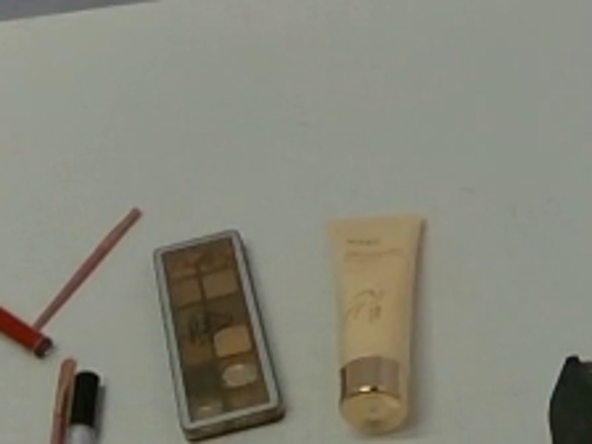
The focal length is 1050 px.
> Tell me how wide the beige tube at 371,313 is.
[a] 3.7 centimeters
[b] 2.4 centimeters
[a] 3.7 centimeters
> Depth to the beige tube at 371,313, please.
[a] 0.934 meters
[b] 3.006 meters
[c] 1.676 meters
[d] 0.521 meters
[d] 0.521 meters
